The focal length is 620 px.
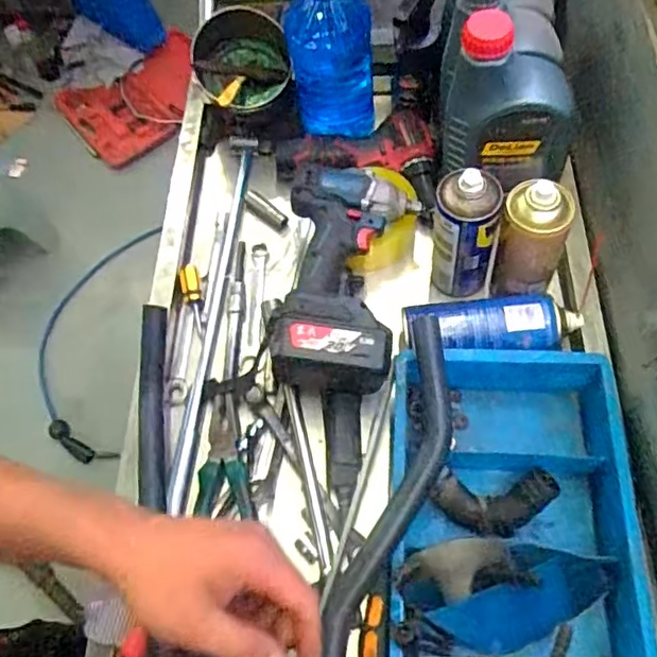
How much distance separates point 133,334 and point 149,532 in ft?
4.764

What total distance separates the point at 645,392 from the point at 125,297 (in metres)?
1.468

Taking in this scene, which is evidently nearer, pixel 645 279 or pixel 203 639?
pixel 203 639

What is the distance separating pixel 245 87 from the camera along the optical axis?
804mm

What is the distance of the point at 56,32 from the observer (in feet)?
6.161

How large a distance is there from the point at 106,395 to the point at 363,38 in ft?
4.560

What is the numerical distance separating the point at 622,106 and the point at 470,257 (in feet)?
0.807

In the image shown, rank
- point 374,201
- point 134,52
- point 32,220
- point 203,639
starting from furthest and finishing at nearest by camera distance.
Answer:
point 134,52
point 32,220
point 374,201
point 203,639

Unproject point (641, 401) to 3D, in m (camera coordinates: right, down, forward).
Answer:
(0.312, 0.072, 0.620)

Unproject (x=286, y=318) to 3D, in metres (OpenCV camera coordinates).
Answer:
(-0.041, -0.010, 0.597)

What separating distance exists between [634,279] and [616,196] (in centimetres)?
10.2

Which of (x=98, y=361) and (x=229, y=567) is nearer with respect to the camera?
(x=229, y=567)

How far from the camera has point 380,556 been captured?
20.47 inches

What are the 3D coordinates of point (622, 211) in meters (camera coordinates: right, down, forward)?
(0.330, -0.131, 0.679)

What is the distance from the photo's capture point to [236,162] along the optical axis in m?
0.827

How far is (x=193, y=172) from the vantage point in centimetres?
83.3

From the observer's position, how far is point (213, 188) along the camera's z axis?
33.15 inches

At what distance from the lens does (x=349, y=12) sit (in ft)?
2.150

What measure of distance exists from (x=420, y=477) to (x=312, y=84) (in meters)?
0.496

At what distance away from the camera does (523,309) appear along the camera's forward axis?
2.085 ft

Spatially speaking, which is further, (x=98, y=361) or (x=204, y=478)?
(x=98, y=361)

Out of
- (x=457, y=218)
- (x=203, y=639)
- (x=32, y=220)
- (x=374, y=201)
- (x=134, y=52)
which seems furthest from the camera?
(x=134, y=52)

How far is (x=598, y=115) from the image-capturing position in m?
0.691
